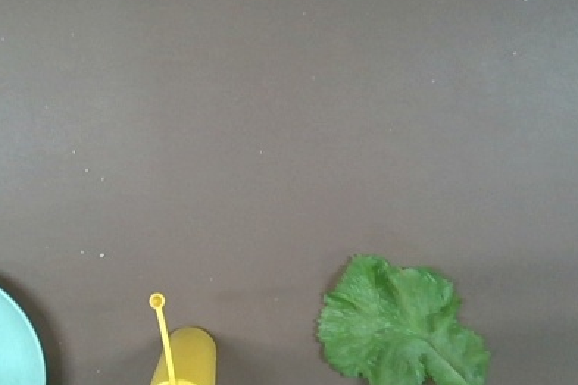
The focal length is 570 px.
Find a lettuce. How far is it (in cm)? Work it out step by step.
Position in the image: (391, 331)
Endpoints: (322, 309), (485, 349)
Size in the image = √((485 − 322)² + (349 − 309)²) = 168 px
Actual size ≈ 14.7 cm
Depth = focal length × actual size ÷ size in the image = 570 × 14.7 ÷ 168 = 49.9 cm
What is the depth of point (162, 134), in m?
0.502
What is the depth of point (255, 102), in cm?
49.7
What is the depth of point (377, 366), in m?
0.499
